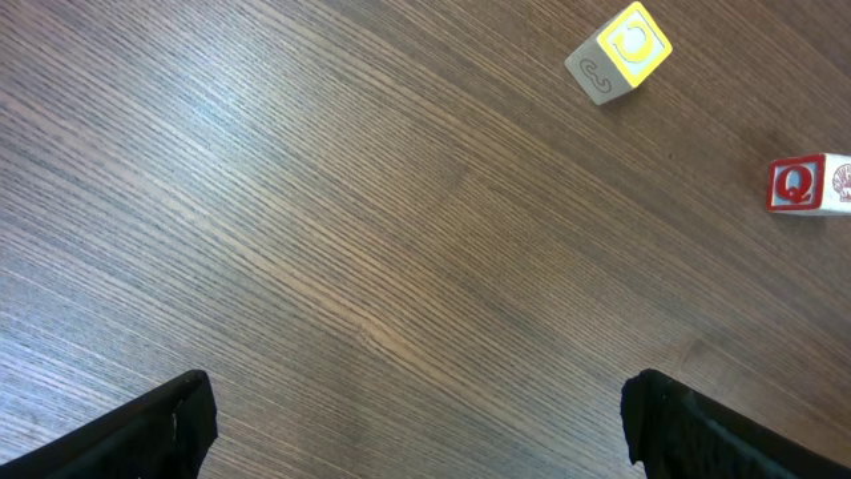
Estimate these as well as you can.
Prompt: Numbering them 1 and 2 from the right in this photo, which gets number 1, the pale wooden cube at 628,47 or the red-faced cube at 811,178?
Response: the red-faced cube

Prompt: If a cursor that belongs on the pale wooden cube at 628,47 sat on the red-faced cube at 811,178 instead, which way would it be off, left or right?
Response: right

